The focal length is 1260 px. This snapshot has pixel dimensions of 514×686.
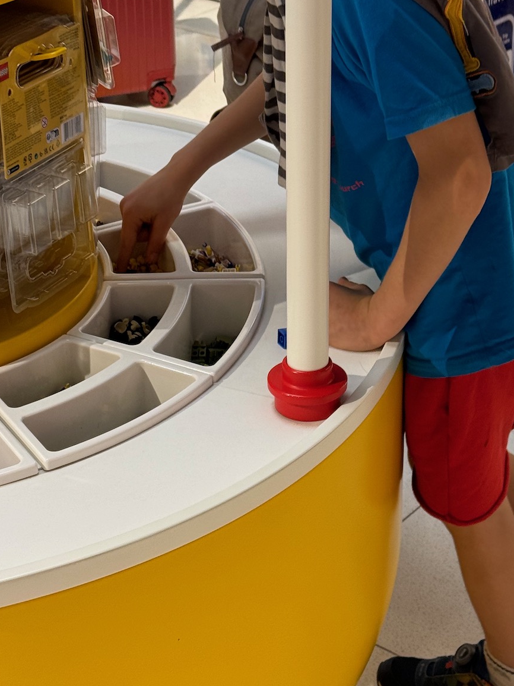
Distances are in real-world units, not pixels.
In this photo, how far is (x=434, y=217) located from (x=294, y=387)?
217 millimetres

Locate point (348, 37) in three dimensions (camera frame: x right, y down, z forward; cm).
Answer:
(9, -29, 117)

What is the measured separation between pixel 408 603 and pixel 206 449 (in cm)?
84

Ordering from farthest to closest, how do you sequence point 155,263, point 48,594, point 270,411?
point 155,263 → point 270,411 → point 48,594

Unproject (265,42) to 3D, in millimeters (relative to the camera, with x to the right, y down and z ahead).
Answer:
(9, -323, 1340)

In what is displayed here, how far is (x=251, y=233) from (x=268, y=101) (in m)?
0.27

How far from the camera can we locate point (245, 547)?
1150 mm

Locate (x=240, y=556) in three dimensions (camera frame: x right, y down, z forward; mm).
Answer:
(-14, 191, 1150)

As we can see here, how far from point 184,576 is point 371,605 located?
377mm

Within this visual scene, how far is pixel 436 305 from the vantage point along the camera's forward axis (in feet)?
4.55

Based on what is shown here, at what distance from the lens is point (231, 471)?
1169 mm

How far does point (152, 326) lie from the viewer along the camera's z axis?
151cm

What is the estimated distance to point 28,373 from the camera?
4.39ft

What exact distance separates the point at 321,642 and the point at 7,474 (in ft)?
1.24

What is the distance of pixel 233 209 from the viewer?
169 centimetres

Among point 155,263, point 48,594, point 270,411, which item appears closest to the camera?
point 48,594

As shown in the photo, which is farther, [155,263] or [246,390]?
[155,263]

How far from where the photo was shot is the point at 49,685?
108cm

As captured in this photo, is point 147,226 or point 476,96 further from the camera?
point 147,226

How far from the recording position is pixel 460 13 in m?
1.17

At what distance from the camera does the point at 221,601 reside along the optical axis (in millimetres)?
1157

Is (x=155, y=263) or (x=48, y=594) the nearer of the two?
(x=48, y=594)

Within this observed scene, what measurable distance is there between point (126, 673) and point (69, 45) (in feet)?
2.08
